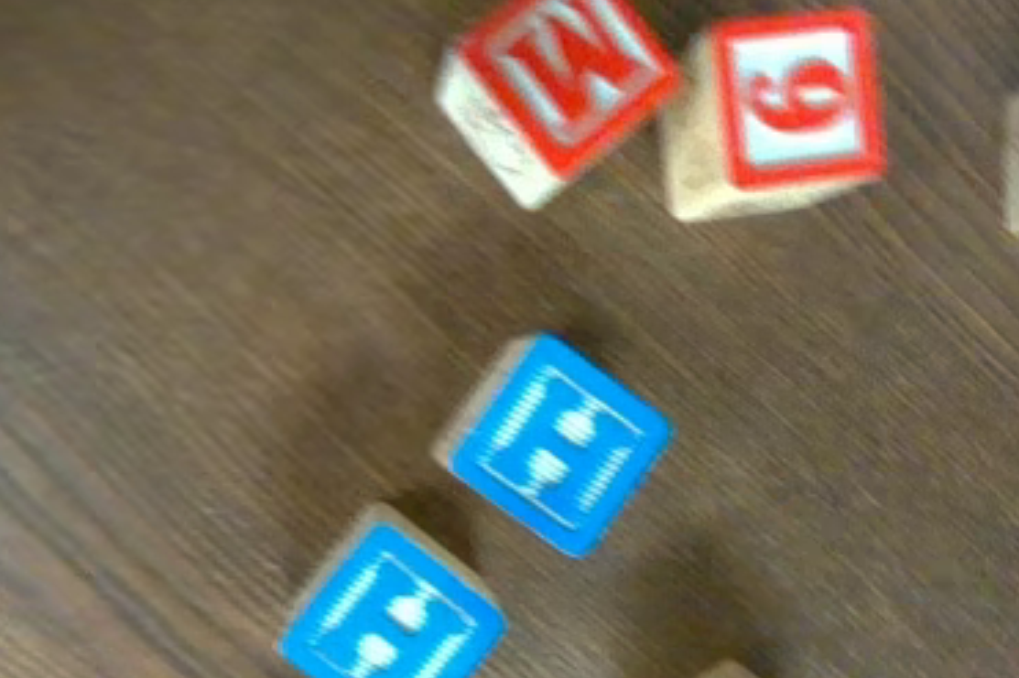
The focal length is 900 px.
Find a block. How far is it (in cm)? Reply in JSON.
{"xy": [553, 440], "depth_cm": 15.9}
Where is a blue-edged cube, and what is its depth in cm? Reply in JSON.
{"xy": [396, 629], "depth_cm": 15.8}
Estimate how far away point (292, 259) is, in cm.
18.2
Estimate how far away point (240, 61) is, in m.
0.179
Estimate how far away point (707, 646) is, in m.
0.196
